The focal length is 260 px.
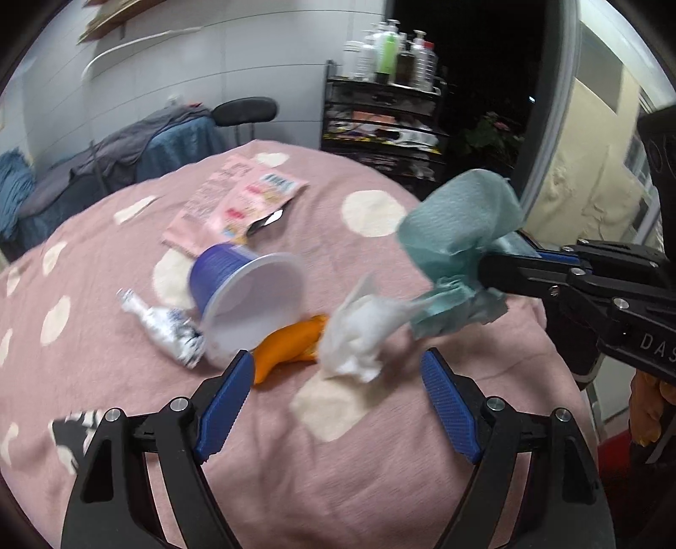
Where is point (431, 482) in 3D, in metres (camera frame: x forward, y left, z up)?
(0.091, -0.044, -0.095)

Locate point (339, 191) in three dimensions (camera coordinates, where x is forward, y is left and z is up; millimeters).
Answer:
(267, 0, 98)

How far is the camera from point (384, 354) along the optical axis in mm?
157

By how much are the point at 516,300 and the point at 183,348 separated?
249mm

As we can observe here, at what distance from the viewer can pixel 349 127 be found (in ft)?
1.97

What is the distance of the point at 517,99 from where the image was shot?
5.095 ft

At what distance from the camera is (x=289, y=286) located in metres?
0.19

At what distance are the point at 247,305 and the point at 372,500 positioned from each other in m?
0.17

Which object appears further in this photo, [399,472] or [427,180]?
[427,180]

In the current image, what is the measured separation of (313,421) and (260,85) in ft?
4.35

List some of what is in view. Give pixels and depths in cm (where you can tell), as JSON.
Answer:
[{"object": "silver wrapper", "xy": [165, 330], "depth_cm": 14.3}, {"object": "pink dotted blanket", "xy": [338, 455], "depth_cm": 10.7}, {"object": "orange peel", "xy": [292, 350], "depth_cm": 18.1}, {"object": "crumpled white tissue", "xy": [359, 338]}, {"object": "purple cup", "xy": [245, 287]}, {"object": "teal towel", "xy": [460, 236], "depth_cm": 9.5}]

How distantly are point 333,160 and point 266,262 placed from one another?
0.24m

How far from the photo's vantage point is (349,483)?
0.315 ft

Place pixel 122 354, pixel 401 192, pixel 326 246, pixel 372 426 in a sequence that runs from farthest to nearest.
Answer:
pixel 401 192
pixel 326 246
pixel 122 354
pixel 372 426

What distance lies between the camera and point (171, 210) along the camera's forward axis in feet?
0.82

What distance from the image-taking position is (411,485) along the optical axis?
0.300 ft

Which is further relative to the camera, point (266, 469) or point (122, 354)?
point (122, 354)

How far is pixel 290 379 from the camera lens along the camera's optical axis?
0.18 meters
